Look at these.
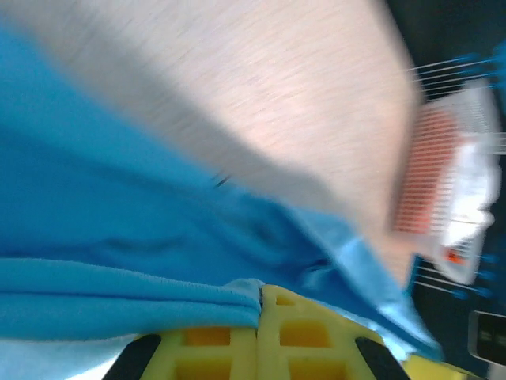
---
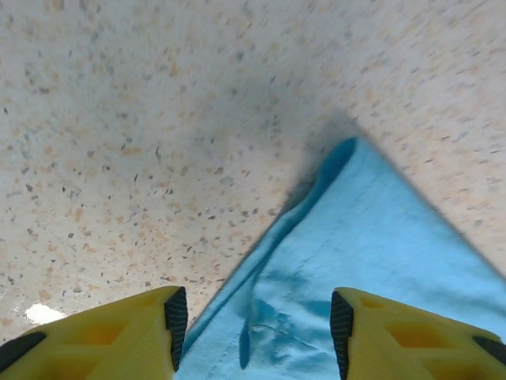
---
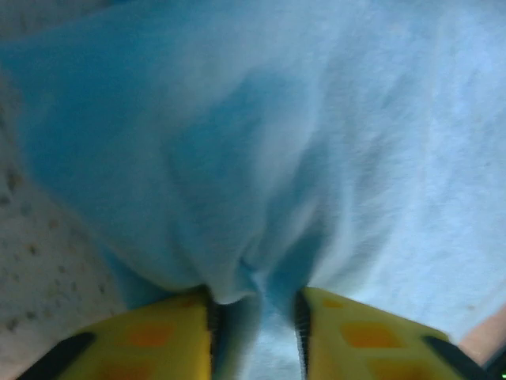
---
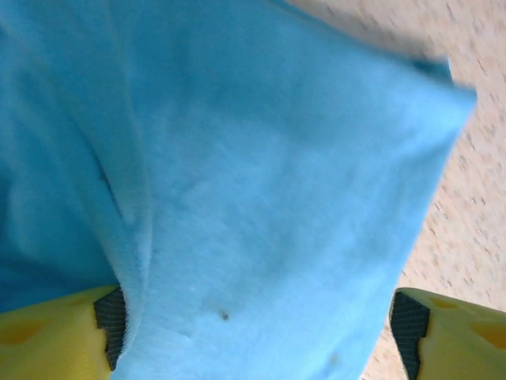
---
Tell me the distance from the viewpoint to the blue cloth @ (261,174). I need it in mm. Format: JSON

{"result_mm": 140}

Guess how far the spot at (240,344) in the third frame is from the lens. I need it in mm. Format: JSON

{"result_mm": 103}

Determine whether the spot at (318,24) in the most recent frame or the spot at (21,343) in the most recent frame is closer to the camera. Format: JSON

{"result": "spot at (21,343) in the most recent frame"}

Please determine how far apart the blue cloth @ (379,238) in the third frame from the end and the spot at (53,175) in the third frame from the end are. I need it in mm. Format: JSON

{"result_mm": 149}

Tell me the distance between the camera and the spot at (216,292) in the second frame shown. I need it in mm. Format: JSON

{"result_mm": 140}

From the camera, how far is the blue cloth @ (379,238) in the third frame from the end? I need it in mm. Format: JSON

{"result_mm": 151}

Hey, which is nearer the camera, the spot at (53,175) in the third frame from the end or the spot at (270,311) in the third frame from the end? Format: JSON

{"result": "spot at (53,175) in the third frame from the end"}

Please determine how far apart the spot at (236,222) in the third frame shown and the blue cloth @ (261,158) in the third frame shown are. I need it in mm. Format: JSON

{"result_mm": 19}

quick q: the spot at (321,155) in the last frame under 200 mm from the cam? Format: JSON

{"result": true}

